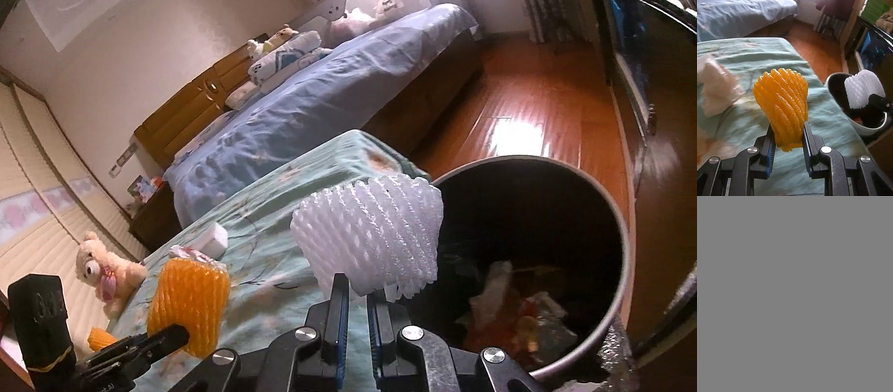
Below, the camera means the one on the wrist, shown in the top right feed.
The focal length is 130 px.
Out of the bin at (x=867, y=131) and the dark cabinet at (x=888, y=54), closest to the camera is the bin.
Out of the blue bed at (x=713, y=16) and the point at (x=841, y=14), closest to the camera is the blue bed at (x=713, y=16).
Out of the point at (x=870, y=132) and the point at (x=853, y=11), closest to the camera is the point at (x=870, y=132).
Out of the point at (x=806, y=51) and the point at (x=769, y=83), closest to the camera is the point at (x=769, y=83).
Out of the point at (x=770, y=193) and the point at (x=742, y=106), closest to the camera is the point at (x=770, y=193).
